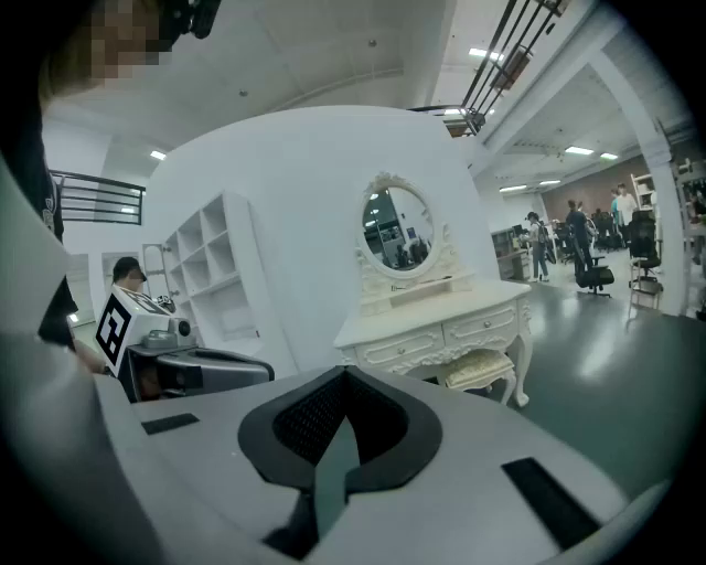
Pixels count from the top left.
shallower of the table at (436, 326) and the point at (261, 190): table at (436, 326)
range to the point at (389, 315) (inches): 35.1
farther from camera (the stool at (480, 368) vs the point at (277, 241)): point at (277, 241)
camera depth of the point at (426, 275) (inches): 39.7
lens-to-point at (227, 162) distance (inches): 44.6
real distance the table at (436, 326) to the stool at (480, 368) (inches): 13.8
depth reading for the point at (248, 151) (inches): 43.2
the point at (408, 287) observed depth (inches): 39.7
